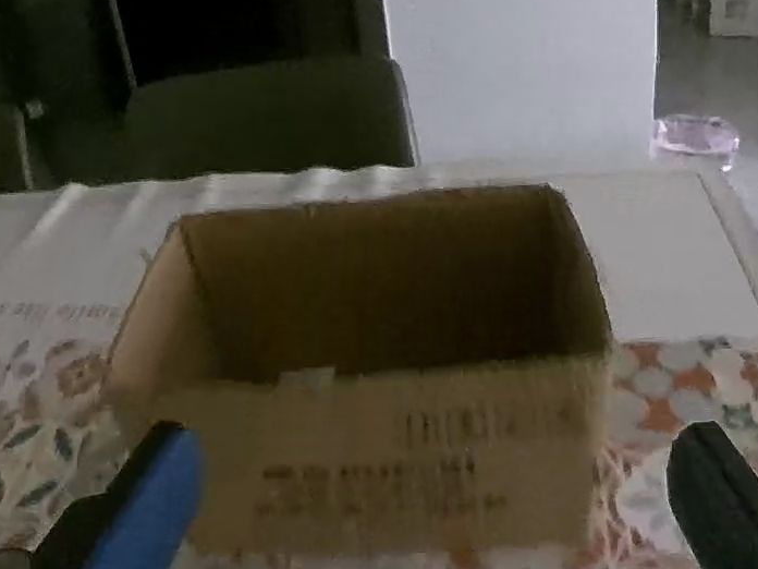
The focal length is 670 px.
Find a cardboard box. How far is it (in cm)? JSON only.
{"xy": [477, 380], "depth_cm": 26.4}
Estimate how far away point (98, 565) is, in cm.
7.3
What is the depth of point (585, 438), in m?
0.288
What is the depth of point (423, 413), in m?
0.274
